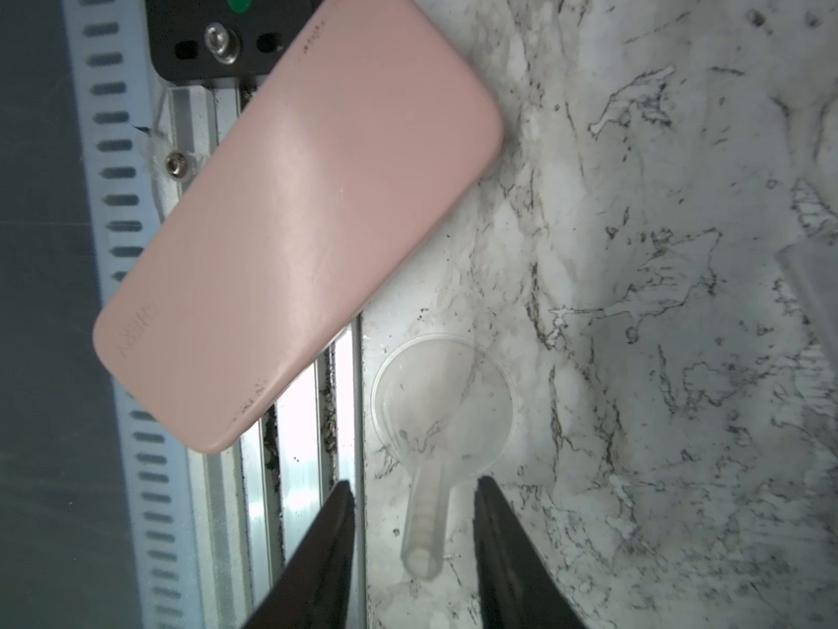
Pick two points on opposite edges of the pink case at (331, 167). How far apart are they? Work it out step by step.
True span ≈ 16.0 cm
Endpoints: (132, 394), (444, 40)
Apparent span = √((444 − 132)² + (394 − 40)²) = 472 px
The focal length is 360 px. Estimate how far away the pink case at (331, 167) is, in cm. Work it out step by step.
Depth = focal length × true span / apparent span = 360 × 16.0 / 472 = 12.2 cm
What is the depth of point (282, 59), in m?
0.111
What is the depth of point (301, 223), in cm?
11.9
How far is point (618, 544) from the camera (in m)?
0.152
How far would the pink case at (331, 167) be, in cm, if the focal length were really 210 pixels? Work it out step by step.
Depth = focal length × true span / apparent span = 210 × 16.0 / 472 = 7.1 cm
